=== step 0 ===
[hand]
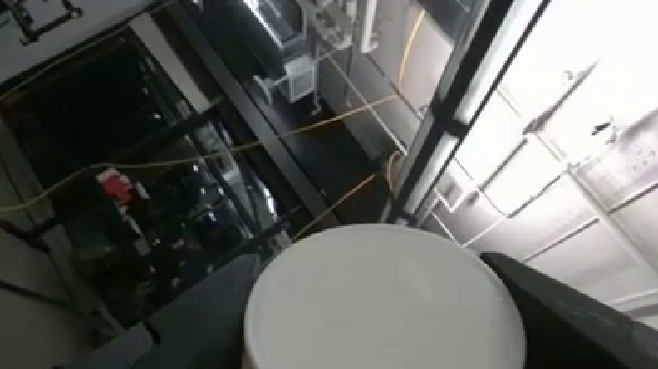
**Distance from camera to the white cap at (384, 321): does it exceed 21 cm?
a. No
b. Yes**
a.

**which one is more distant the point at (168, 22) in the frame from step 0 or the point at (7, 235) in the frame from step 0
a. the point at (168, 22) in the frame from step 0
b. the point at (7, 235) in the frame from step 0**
a.

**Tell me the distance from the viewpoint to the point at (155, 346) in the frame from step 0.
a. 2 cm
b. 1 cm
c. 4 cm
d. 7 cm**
d.

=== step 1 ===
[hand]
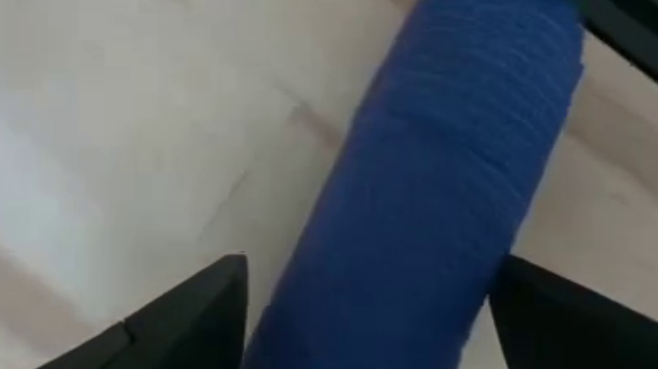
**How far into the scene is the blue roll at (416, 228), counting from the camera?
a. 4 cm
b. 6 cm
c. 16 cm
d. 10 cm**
d.

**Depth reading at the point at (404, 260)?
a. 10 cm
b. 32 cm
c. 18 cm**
a.

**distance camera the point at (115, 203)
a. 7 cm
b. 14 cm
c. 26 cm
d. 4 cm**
b.

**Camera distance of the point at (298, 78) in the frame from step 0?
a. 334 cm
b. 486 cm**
b.

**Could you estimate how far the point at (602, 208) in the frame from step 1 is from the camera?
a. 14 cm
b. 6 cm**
a.

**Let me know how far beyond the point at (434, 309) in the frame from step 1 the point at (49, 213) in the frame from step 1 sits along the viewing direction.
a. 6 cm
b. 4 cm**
b.

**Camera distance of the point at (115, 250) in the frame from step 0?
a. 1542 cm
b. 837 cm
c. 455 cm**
c.

